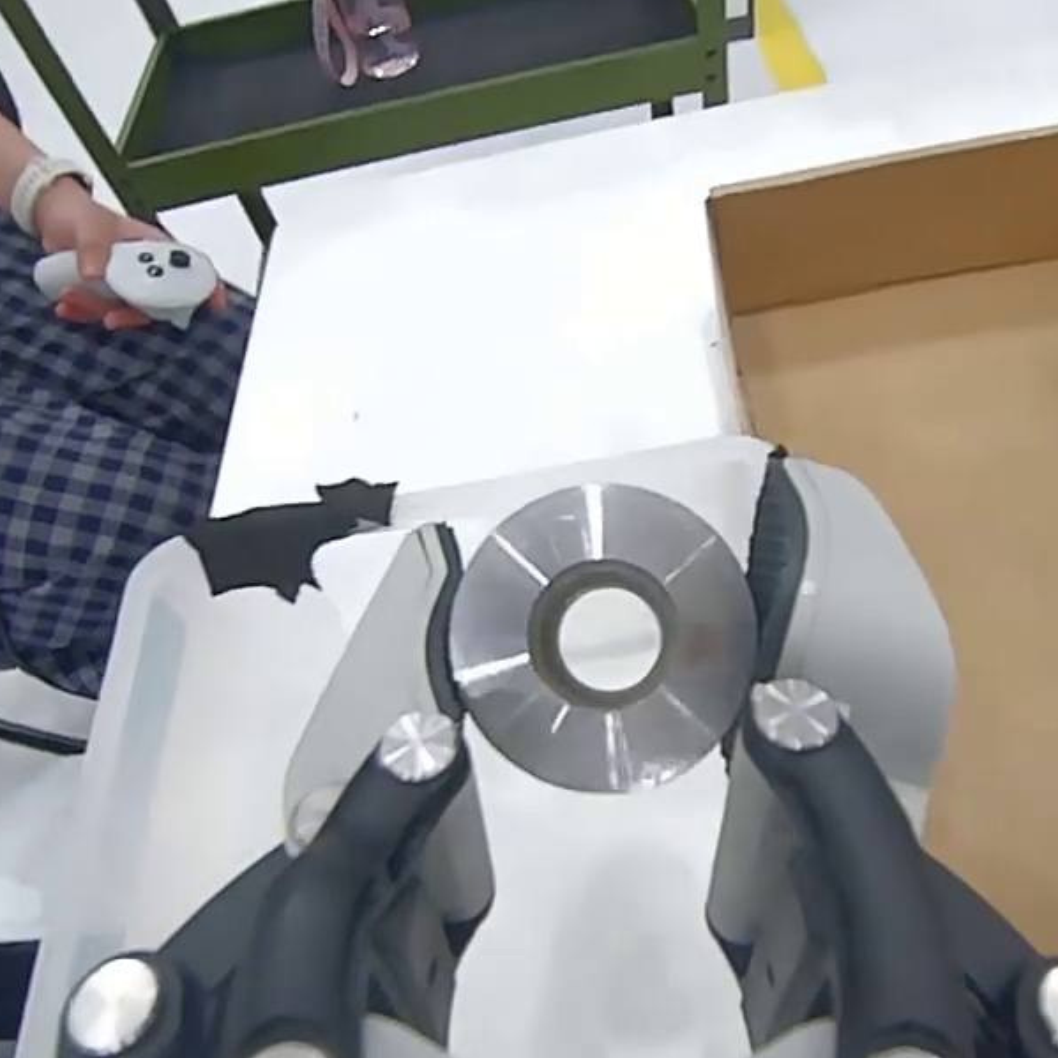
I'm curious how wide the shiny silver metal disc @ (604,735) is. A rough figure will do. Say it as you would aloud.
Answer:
four centimetres
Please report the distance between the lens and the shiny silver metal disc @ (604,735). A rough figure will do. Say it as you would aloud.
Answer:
ten centimetres
